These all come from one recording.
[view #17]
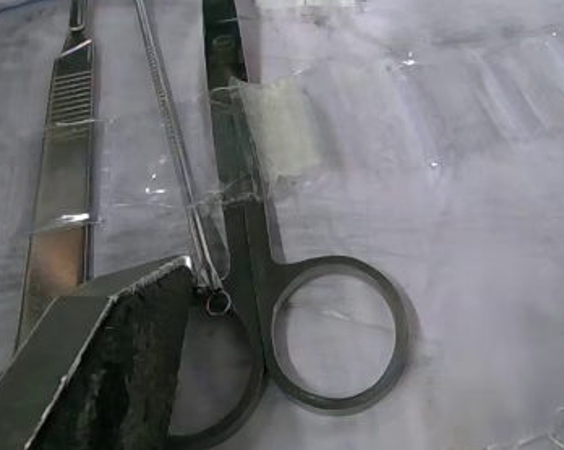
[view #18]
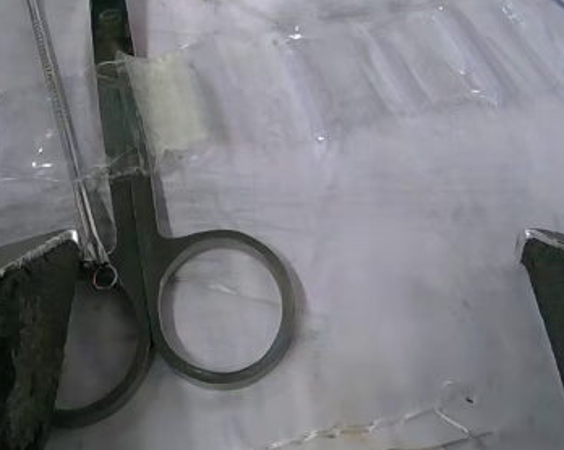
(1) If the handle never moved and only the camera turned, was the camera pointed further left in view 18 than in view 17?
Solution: no
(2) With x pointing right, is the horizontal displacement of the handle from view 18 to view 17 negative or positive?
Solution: positive
